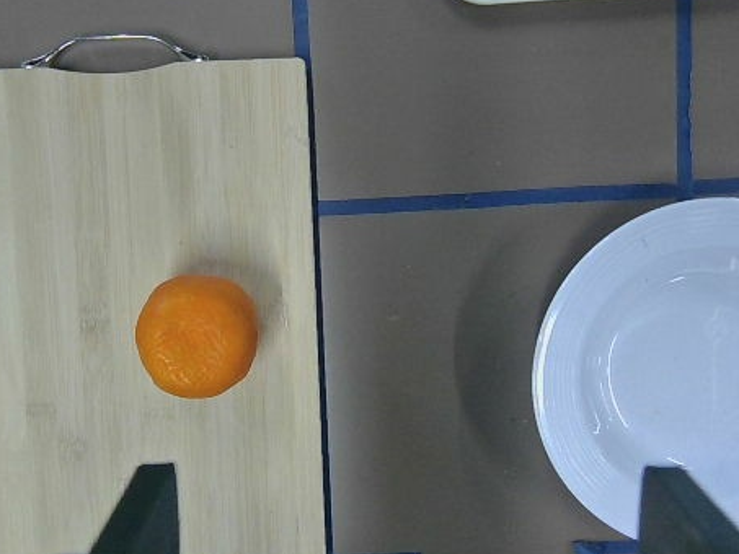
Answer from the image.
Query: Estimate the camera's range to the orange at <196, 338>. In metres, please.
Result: 0.420 metres.
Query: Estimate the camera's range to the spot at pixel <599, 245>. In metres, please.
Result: 0.465 metres.
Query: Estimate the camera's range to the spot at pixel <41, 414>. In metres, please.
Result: 0.487 metres.
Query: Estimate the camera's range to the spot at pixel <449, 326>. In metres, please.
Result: 0.501 metres.
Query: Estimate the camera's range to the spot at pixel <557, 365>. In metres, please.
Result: 0.478 metres.
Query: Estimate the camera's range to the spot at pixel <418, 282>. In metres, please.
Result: 0.495 metres.
